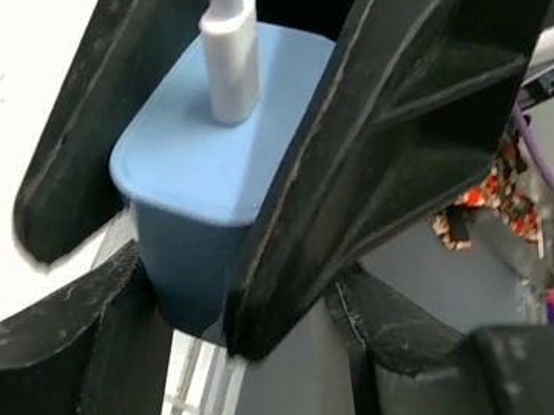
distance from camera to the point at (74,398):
0.067 m
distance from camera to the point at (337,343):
0.080 m
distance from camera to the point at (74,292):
0.099 m
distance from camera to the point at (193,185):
0.085 m
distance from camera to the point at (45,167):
0.083 m
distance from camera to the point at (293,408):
0.471 m
